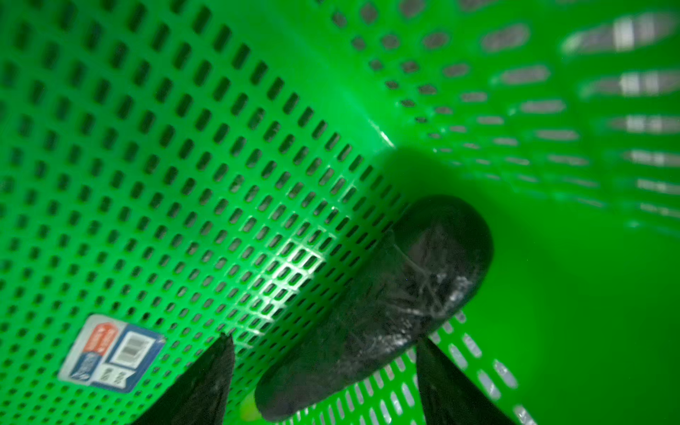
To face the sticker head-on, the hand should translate 0.112 metres left and 0.028 metres down.
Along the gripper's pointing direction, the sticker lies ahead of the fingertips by 0.017 metres.
